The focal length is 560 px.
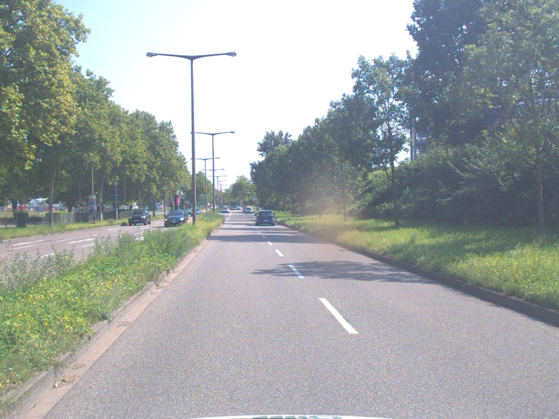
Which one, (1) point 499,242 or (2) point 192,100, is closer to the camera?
(1) point 499,242

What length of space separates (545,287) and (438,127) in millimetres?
26264

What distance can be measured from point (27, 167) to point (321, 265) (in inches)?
1008

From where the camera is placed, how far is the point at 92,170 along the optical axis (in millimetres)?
52959

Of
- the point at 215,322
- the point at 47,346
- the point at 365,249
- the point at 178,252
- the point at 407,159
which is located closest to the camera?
the point at 47,346

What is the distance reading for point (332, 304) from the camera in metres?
9.29

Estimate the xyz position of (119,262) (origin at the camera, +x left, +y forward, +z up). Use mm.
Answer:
(3344, 11718, -1051)

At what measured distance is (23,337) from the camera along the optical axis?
520 cm

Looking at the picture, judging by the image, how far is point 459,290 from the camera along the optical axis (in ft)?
36.7

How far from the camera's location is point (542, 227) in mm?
20376

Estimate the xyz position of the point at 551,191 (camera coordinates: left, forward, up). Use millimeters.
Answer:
(-9804, 20581, 619)

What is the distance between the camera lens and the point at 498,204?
78.7 ft

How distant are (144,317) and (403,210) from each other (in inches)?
1261

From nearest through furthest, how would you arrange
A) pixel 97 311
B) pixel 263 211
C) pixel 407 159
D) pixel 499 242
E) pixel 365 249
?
pixel 97 311
pixel 499 242
pixel 365 249
pixel 407 159
pixel 263 211

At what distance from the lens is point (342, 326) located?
24.7 ft

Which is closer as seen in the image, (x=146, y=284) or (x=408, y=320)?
(x=408, y=320)

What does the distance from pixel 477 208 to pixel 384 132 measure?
24.9 feet

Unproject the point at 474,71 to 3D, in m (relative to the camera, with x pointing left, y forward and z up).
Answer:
(-5.62, 16.39, 3.81)

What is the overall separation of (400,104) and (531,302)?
72.5ft

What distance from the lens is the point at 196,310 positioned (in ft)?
28.4

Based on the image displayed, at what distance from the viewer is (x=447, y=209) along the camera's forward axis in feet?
91.4

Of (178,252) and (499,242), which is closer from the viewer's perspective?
(178,252)

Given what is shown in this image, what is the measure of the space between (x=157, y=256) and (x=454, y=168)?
24.7 m
